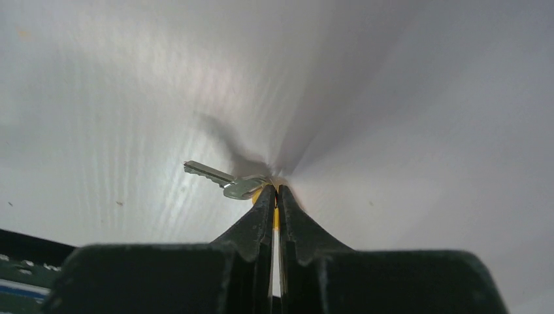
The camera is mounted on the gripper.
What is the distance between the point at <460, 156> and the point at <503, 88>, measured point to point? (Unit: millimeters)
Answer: 37 millimeters
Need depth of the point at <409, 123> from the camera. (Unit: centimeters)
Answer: 12.9 centimeters
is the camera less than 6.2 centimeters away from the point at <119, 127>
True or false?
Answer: false
